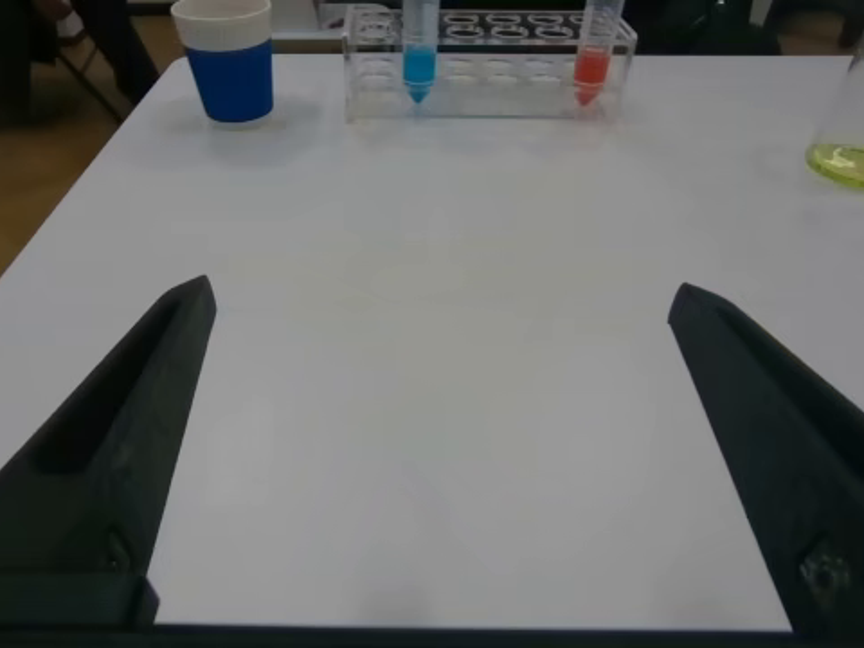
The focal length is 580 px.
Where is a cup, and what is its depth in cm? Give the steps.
Position in the image: (224, 26)
Opposite edges: (189, 62), (270, 60)
Span in the image = sqrt((270 - 189)**2 + (62 - 60)**2) = 81 px
Physical span ~ 6.3 cm
Distance = focal length * physical span / span in the image = 580 * 6.3 / 81 = 45.1 cm
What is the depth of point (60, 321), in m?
0.324
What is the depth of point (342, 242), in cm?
37.7
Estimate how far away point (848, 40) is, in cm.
266.4
